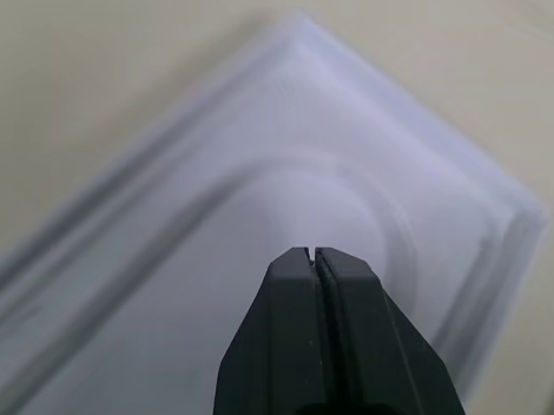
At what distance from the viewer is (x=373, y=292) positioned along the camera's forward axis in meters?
0.072

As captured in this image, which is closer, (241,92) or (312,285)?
(312,285)

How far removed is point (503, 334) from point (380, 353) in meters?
0.063

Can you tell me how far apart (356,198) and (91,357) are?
72 mm

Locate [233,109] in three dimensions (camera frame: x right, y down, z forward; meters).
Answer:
(-0.011, -0.025, 0.119)

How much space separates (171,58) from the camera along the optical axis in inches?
4.75

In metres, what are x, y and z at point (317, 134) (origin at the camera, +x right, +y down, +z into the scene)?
(0.011, -0.019, 0.124)

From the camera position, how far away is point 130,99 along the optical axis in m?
0.113

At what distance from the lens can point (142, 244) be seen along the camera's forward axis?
0.326 ft

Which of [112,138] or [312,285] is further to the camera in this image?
[112,138]

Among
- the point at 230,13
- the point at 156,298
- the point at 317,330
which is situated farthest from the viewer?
the point at 230,13

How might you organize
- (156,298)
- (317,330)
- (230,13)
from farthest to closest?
(230,13)
(156,298)
(317,330)

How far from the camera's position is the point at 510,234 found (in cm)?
12.3

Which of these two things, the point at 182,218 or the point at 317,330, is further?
the point at 182,218

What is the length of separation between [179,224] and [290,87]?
0.049 m

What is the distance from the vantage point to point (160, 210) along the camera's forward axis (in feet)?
0.340

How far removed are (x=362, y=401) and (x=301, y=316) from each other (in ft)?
0.051

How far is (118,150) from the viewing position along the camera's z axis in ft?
0.349

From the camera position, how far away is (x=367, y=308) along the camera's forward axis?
6.9 cm

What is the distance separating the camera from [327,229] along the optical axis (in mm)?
115

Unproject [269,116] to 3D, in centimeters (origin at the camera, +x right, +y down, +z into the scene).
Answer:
(-0.2, -2.3, 12.1)

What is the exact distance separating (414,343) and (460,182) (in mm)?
74

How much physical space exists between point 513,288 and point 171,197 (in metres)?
0.087
